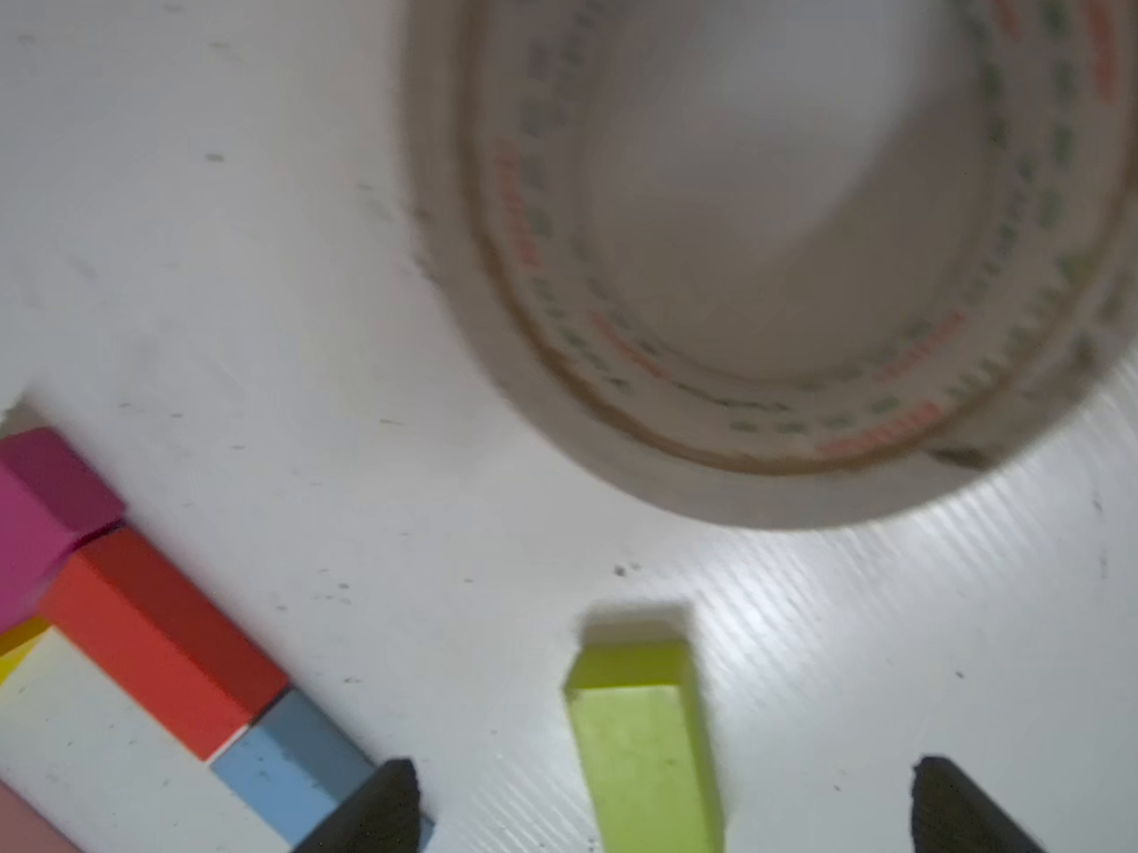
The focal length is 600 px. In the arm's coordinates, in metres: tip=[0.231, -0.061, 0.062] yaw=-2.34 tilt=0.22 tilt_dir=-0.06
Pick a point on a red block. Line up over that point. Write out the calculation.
Red block: at (124, 604)
Going straight down, the gripper lands at: (692, 605)
Offset right in the picture ≈ -0.151 m
Offset up in the picture ≈ -0.007 m
Picture right, in the arm's axes = (cos(yaw), sin(yaw)) = (cos(-2.34), sin(-2.34)) = (-0.696, -0.718)
Picture up, in the arm's axes = (-sin(yaw), cos(yaw)) = (0.718, -0.696)
Move = offset right × picture right + offset up × picture up = -0.151 × (-0.696, -0.718) + (-0.007) × (0.718, -0.696) = (0.100, 0.113) m
New position = tip + move = (0.231, -0.061) + (0.100, 0.113) = (0.331, 0.052) m
Distance to move = √(0.100² + 0.113²) = 0.151 m
Already lined up (within 0.02 m)? 0.151 ≥ 0.02, so no
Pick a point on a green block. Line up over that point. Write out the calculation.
Green block: at (634, 707)
Going straight down, the gripper lands at: (692, 605)
Offset right in the picture ≈ -0.012 m
Offset up in the picture ≈ -0.017 m
Picture right, in the arm's axes = (cos(yaw), sin(yaw)) = (cos(-2.34), sin(-2.34)) = (-0.696, -0.718)
Picture up, in the arm's axes = (-sin(yaw), cos(yaw)) = (0.718, -0.696)
Move = offset right × picture right + offset up × picture up = -0.012 × (-0.696, -0.718) + (-0.017) × (0.718, -0.696) = (-0.004, 0.020) m
New position = tip + move = (0.231, -0.061) + (-0.004, 0.020) = (0.227, -0.041) m
Distance to move = √((-0.004)² + 0.020²) = 0.02040 m
Already lined up (within 0.02 m)? 0.02040 ≥ 0.02, so no
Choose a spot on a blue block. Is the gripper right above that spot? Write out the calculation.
Blue block: at (290, 767)
Going straight down, the gripper lands at: (692, 605)
Offset right in the picture ≈ -0.111 m
Offset up in the picture ≈ -0.052 m
Picture right, in the arm's axes = (cos(yaw), sin(yaw)) = (cos(-2.34), sin(-2.34)) = (-0.696, -0.718)
Picture up, in the arm's axes = (-sin(yaw), cos(yaw)) = (0.718, -0.696)
Move = offset right × picture right + offset up × picture up = -0.111 × (-0.696, -0.718) + (-0.052) × (0.718, -0.696) = (0.040, 0.116) m
New position = tip + move = (0.231, -0.061) + (0.040, 0.116) = (0.271, 0.055) m
Distance to move = √(0.040² + 0.116²) = 0.123 m
Lined up (within 0.02 m)? 0.123 ≥ 0.02, so no
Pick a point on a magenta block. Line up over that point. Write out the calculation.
Magenta block: at (29, 503)
Going straight down, the gripper lands at: (692, 605)
Offset right in the picture ≈ -0.171 m
Offset up in the picture ≈ 0.020 m
Picture right, in the arm's axes = (cos(yaw), sin(yaw)) = (cos(-2.34), sin(-2.34)) = (-0.696, -0.718)
Picture up, in the arm's axes = (-sin(yaw), cos(yaw)) = (0.718, -0.696)
Move = offset right × picture right + offset up × picture up = -0.171 × (-0.696, -0.718) + 0.020 × (0.718, -0.696) = (0.133, 0.109) m
New position = tip + move = (0.231, -0.061) + (0.133, 0.109) = (0.364, 0.048) m
Distance to move = √(0.133² + 0.109²) = 0.172 m
Already lined up (within 0.02 m)? 0.172 ≥ 0.02, so no
